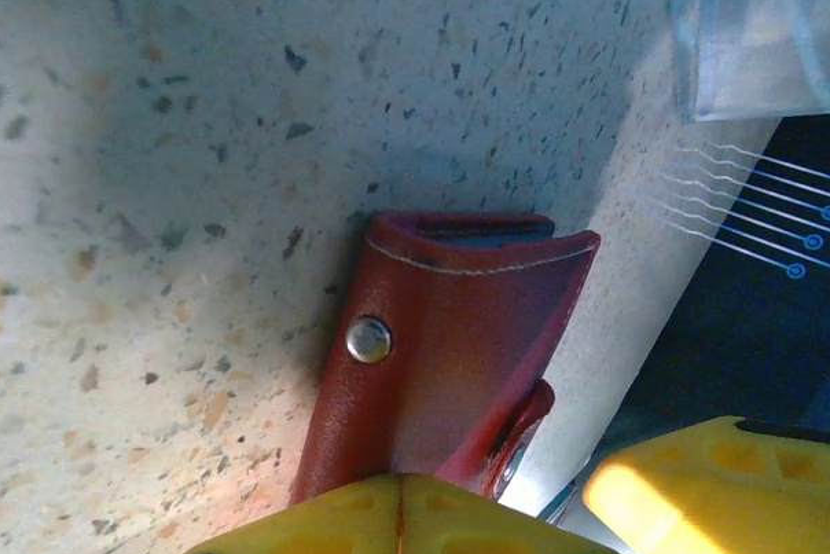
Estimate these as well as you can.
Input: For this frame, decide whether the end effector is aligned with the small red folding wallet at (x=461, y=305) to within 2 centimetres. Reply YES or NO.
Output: NO
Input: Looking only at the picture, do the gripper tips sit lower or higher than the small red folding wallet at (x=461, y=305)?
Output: lower
